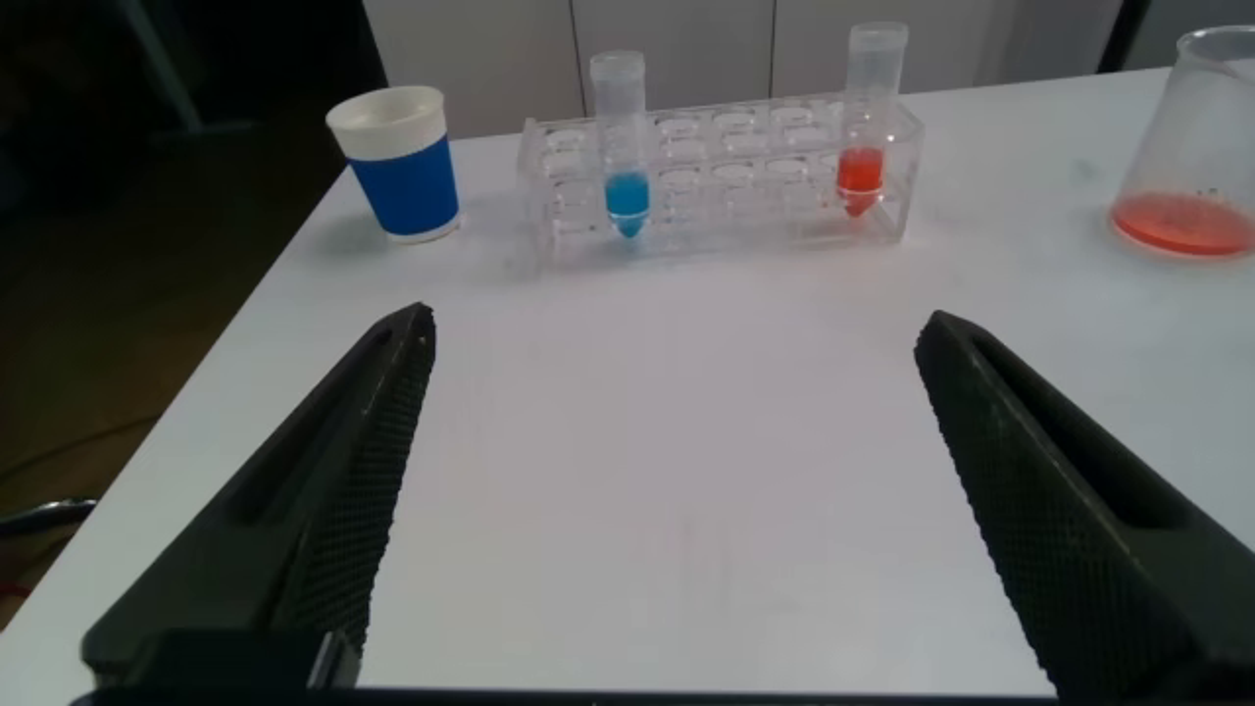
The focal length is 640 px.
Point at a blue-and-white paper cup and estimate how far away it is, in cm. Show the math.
Pixel: (406, 197)
Edge pixels: (381, 91), (404, 242)
Size in pixels = √((404 - 381)² + (242 - 91)²) = 153 px
True size ≈ 10.7 cm
Distance from the camera = focal length · true size / size in pixels = 640 · 10.7 / 153 = 44.8 cm
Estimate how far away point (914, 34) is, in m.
1.091
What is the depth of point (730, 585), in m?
0.239
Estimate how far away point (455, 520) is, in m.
0.276
